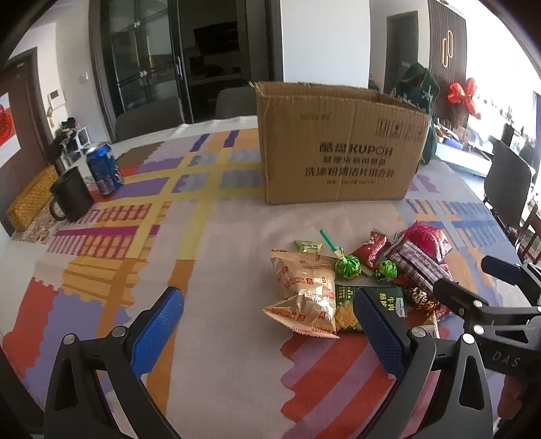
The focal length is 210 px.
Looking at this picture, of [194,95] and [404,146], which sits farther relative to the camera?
[194,95]

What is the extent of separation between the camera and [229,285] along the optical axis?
204 mm

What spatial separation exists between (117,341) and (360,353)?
178mm

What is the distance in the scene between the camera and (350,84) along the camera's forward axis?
3.601 feet

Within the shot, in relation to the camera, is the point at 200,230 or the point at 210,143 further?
the point at 210,143

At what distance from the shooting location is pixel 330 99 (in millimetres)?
181

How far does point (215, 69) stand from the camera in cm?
263.9

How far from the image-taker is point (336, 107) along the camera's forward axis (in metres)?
0.187

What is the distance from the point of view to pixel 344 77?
1067 mm

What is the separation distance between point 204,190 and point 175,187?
6.6 centimetres

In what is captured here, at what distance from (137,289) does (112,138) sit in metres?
1.958

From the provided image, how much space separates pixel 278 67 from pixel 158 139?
3.242 feet

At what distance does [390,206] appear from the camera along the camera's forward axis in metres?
0.279

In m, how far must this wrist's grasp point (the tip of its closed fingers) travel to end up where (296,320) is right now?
0.050

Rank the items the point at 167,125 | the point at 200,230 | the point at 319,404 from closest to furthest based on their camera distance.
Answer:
the point at 319,404 → the point at 200,230 → the point at 167,125

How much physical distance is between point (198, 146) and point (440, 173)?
0.614m

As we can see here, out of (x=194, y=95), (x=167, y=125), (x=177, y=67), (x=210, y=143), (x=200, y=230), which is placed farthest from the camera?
(x=194, y=95)

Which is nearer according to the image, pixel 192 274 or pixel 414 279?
pixel 414 279

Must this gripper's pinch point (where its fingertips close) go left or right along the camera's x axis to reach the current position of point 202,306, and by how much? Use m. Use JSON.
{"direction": "left", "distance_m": 0.064}

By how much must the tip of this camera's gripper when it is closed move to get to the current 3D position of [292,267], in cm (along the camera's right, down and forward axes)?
(2.2, -0.2, 4.8)

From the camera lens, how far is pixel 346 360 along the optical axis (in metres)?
0.144

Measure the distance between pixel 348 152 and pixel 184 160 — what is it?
35.3 centimetres

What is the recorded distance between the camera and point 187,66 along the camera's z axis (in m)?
2.534

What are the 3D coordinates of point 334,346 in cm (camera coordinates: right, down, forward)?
(5.8, 10.2, 15.4)

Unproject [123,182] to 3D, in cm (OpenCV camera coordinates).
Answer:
(-32.0, -10.5, 37.2)

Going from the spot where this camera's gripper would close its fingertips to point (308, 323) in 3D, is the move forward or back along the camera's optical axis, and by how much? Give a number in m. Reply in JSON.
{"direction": "forward", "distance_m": 0.024}

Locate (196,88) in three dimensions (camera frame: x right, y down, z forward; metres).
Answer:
(-1.157, -2.285, 2.643)
